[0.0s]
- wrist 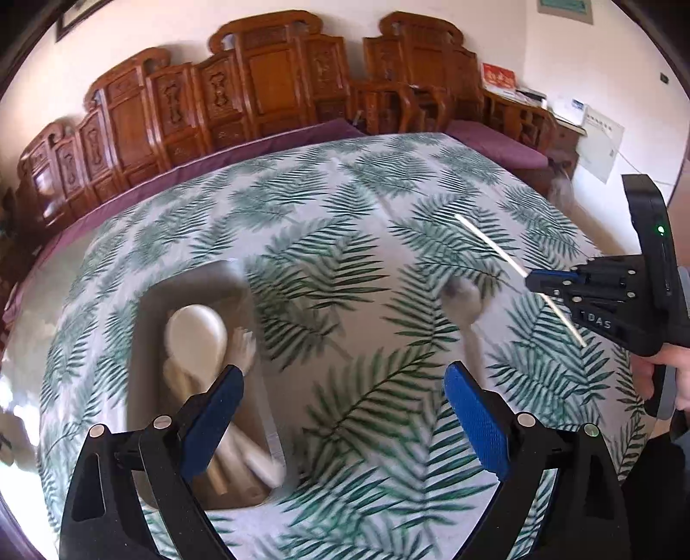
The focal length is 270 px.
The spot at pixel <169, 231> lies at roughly 14.9 in from the camera.
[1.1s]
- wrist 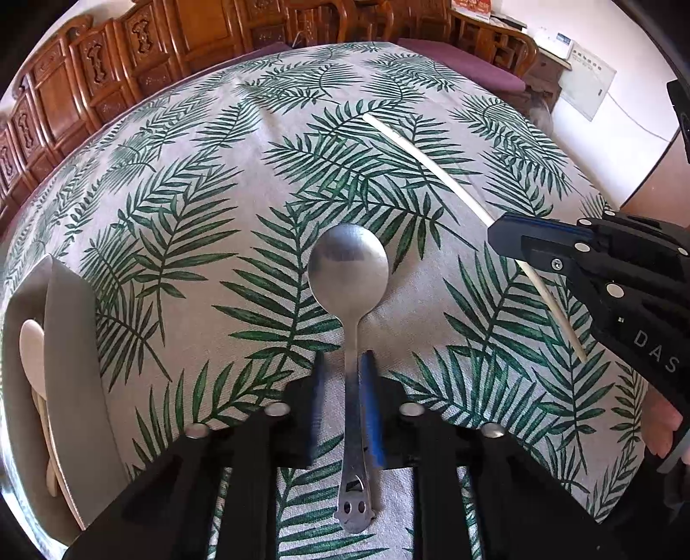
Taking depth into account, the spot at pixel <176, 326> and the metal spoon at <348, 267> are 4.3 in apart.
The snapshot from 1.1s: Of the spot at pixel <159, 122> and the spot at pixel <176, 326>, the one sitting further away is the spot at pixel <159, 122>.
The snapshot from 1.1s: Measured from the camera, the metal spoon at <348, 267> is 5.5 in away.
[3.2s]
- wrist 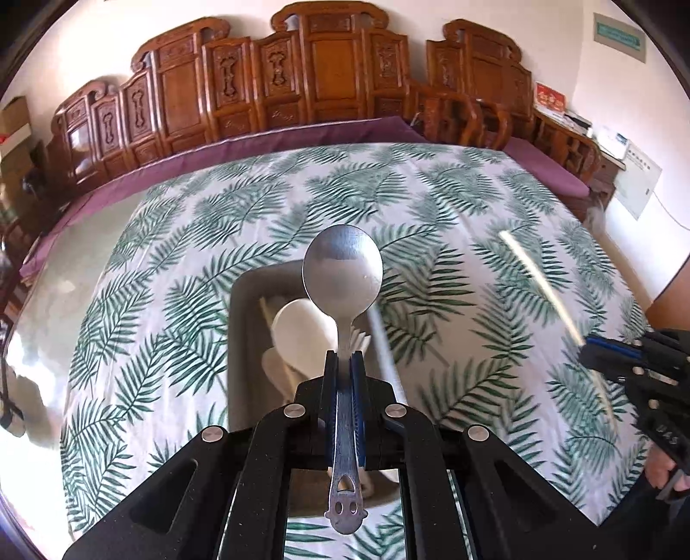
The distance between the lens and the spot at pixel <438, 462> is 2.2 in.
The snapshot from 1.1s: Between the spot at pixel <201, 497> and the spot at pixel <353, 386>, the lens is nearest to the spot at pixel <201, 497>.
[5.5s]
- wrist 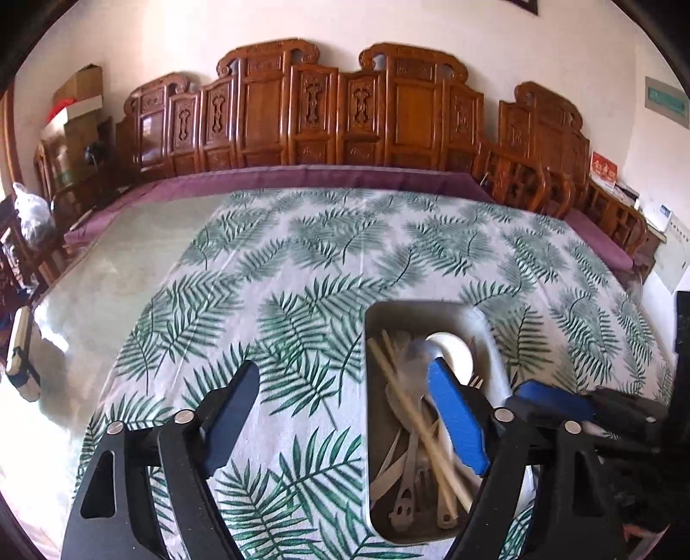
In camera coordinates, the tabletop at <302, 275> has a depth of 14.2 in.
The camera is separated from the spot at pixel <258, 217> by 19.2 in.
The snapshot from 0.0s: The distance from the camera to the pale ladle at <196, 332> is 8.0 in.
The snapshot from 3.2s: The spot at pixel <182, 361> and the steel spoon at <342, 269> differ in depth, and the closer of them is the steel spoon at <342, 269>.
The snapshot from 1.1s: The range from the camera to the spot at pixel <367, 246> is 5.5 in.
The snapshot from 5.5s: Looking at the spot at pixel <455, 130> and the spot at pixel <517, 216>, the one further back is the spot at pixel <455, 130>.
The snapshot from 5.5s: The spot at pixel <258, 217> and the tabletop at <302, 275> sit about 8.3 in from each other.
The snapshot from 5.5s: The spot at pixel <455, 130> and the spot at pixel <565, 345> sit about 45.0 in from each other.
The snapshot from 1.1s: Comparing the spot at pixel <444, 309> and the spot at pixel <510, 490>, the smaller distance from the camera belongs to the spot at pixel <510, 490>.
